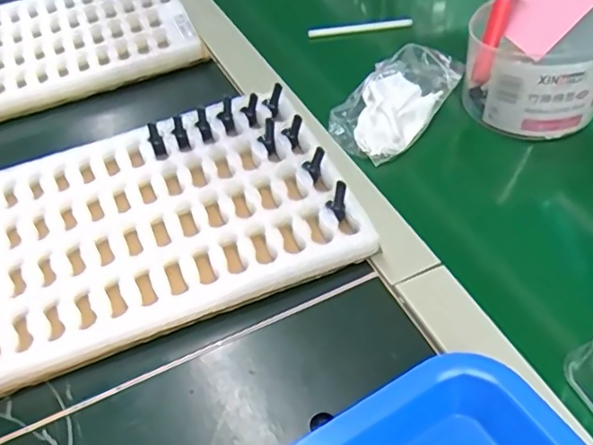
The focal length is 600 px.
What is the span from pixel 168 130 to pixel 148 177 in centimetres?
5.3

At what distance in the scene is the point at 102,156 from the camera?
1.563ft

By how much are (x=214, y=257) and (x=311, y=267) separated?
6.5 centimetres

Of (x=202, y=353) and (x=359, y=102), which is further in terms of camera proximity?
(x=359, y=102)

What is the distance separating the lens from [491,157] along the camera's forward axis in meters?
0.564

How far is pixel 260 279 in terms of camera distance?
393 mm

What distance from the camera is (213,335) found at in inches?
15.32

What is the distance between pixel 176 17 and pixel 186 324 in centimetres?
35.0

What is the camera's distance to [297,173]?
0.449 metres

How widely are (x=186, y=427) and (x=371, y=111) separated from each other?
290 mm

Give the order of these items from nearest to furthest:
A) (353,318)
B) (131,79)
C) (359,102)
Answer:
(353,318), (359,102), (131,79)

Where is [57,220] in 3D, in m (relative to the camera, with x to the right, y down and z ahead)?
(-0.178, -0.002, 0.441)

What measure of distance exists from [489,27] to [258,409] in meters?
0.346

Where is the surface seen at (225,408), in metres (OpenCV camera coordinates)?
(-0.042, 0.111, 0.355)

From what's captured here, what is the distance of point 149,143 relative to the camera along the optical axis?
484 mm

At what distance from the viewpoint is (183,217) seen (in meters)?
0.453

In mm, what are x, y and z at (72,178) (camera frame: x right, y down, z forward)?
(-178, -35, 468)

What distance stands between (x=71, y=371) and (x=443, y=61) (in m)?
0.390

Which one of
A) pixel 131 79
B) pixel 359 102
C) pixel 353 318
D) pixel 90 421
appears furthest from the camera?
pixel 131 79

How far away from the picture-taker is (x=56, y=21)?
24.52 inches

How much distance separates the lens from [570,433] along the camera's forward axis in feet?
1.027

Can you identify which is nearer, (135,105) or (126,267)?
(126,267)

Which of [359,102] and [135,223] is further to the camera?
[359,102]
